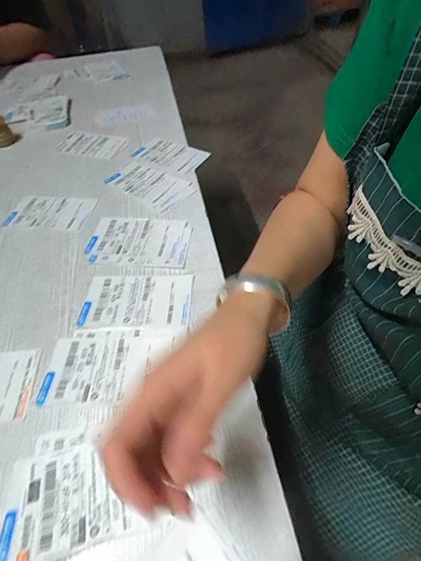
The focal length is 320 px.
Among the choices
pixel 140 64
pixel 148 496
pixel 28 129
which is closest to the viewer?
pixel 148 496

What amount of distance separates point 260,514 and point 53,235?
16.82 inches

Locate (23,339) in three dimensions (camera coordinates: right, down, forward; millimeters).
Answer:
(-212, 67, 367)

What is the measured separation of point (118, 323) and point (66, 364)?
0.223 feet

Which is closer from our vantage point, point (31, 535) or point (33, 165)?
point (31, 535)

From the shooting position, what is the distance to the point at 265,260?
273 mm

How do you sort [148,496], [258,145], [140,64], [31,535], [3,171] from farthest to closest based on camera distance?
[258,145] > [140,64] > [3,171] > [31,535] > [148,496]

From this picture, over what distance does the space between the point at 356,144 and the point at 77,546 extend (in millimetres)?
388

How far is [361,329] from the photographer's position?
365 millimetres

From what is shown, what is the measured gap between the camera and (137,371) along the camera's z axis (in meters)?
0.338

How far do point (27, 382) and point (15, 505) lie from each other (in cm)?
10.9

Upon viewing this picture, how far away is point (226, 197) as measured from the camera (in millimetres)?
1637

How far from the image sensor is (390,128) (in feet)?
0.740

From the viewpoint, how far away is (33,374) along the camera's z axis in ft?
1.117

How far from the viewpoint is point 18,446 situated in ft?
0.981

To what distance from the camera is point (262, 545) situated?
0.245 m

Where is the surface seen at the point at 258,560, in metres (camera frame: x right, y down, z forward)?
(0.035, 0.207, 0.240)

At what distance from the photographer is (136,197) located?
20.39 inches

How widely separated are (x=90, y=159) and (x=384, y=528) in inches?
26.71

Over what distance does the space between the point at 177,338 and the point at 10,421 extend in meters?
0.178

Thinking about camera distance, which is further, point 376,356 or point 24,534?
point 376,356

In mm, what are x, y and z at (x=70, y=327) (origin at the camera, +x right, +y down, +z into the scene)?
(-162, 54, 375)

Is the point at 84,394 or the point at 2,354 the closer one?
the point at 84,394
